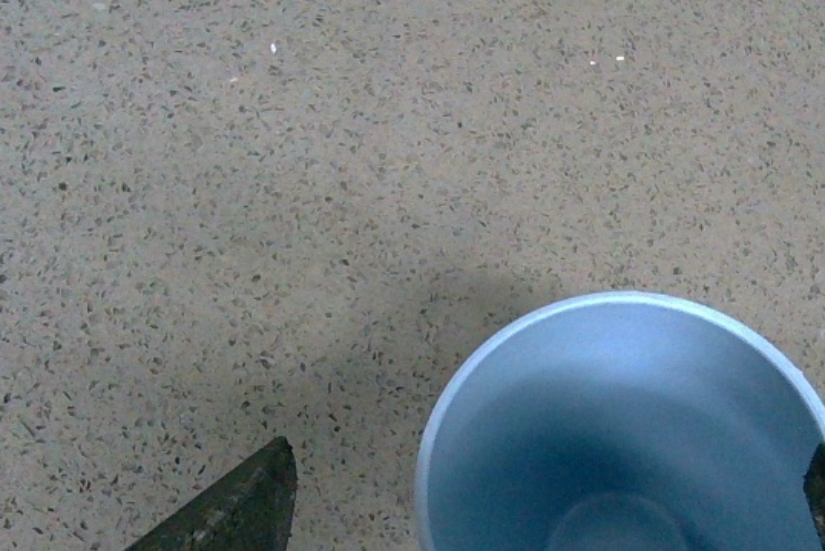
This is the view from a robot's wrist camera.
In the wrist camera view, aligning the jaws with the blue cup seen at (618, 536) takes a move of 3 cm right and 8 cm down.
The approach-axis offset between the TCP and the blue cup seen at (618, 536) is 6 cm.
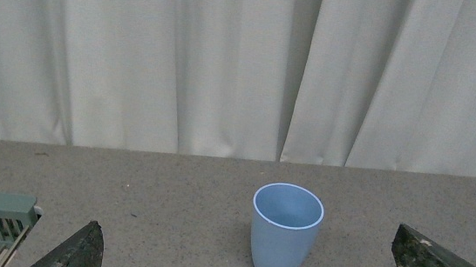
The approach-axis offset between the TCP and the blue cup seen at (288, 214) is 27 cm.
